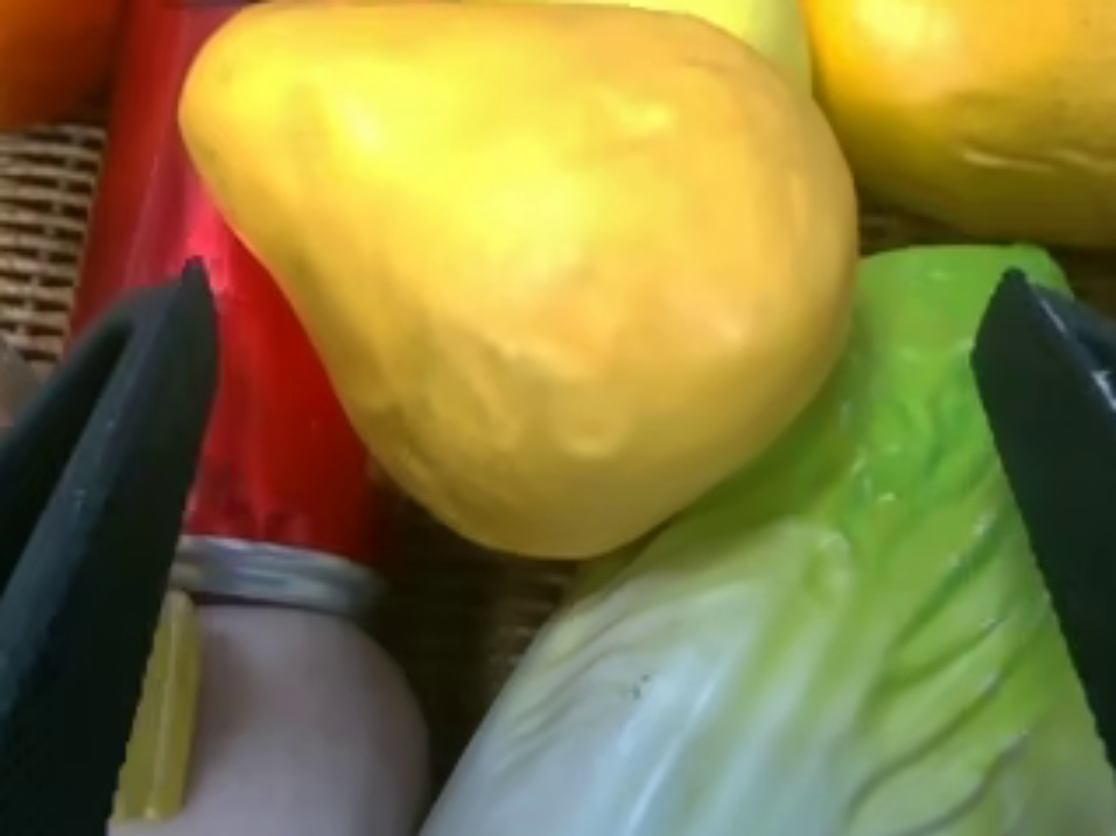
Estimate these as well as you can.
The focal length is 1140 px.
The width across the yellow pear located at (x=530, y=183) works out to 67mm.
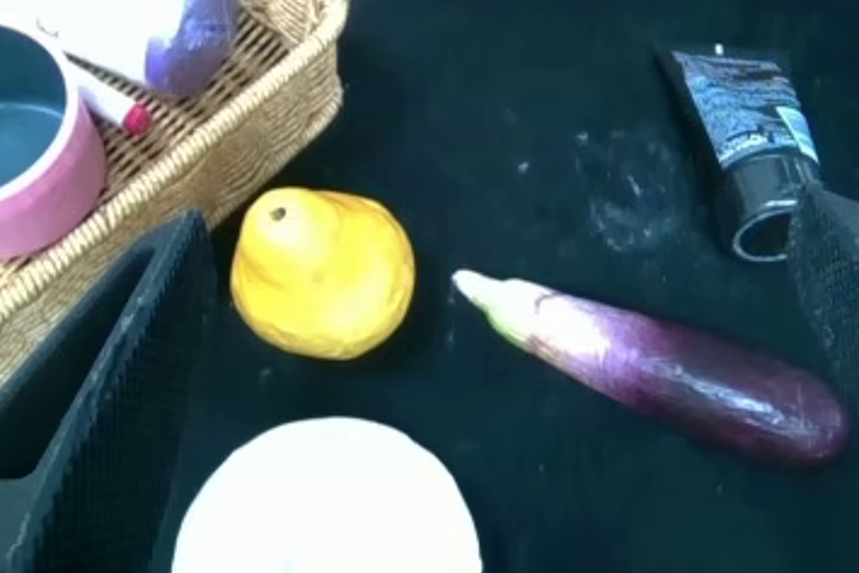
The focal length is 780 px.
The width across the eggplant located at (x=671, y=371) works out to 38mm.
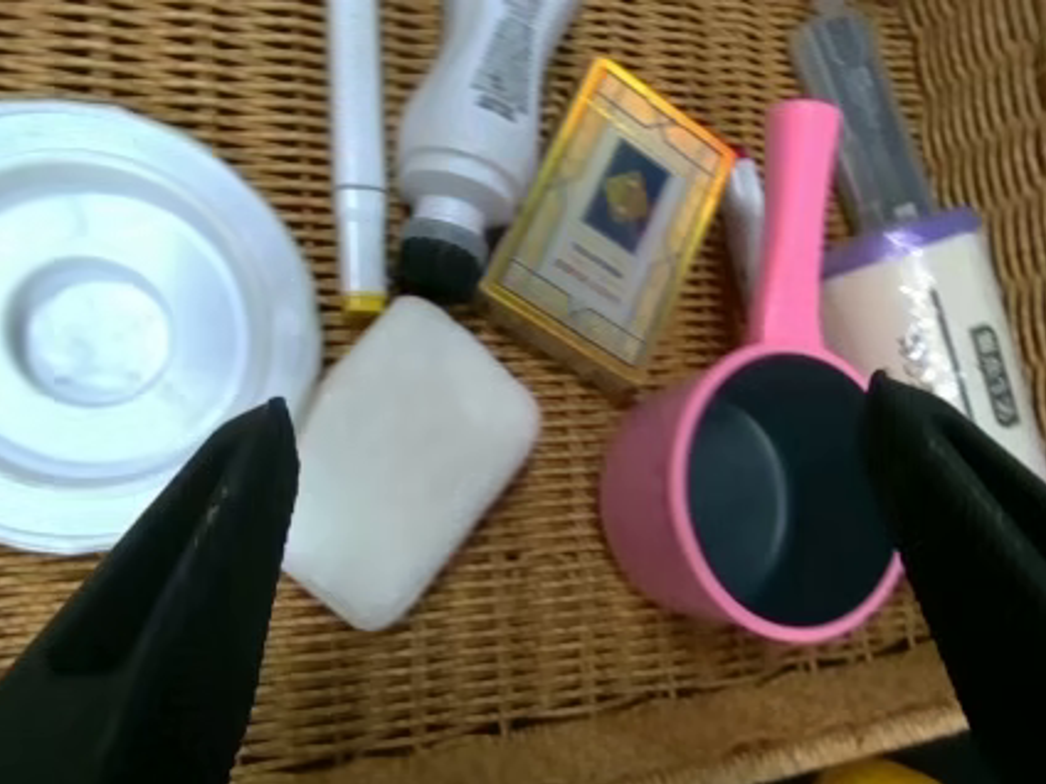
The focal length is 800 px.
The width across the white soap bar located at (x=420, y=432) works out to 56mm.
